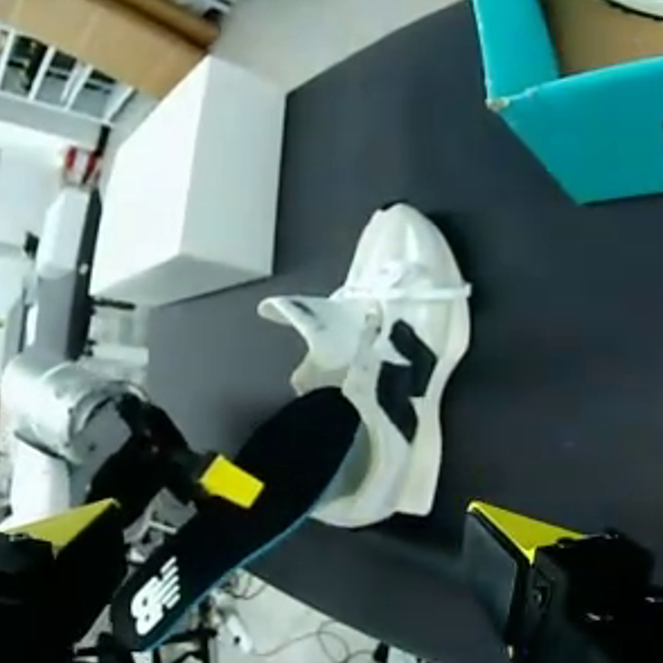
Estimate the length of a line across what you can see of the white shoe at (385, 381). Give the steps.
Actual size ≈ 23.3 cm
Opposite edges: (353, 262), (421, 513)
Size in the image = √((421 − 353)² + (513 − 262)²) = 260 px
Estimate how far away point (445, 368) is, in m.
0.394
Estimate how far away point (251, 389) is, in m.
0.637
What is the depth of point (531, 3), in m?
0.315
